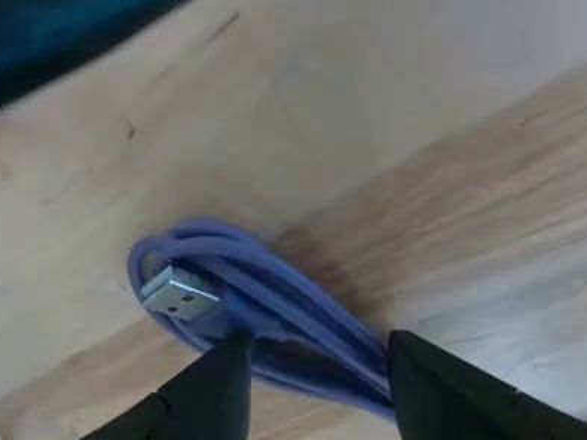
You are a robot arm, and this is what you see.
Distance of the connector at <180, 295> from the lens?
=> Looks like 10.5 cm.
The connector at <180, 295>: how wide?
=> About 1.5 cm.
